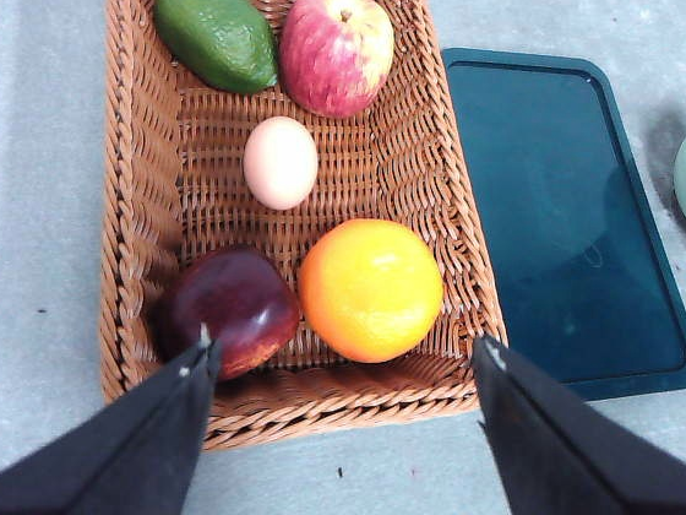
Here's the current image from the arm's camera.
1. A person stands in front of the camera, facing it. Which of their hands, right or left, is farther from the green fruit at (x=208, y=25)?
left
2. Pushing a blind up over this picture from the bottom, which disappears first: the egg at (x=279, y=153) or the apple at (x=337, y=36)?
the egg
